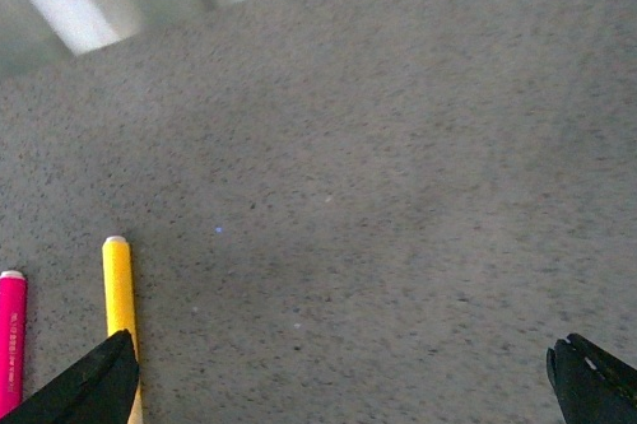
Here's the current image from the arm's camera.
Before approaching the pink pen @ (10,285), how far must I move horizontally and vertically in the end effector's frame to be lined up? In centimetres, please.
left 19.0 and down 12.1
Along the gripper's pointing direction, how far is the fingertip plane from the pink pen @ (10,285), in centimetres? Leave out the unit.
18.7
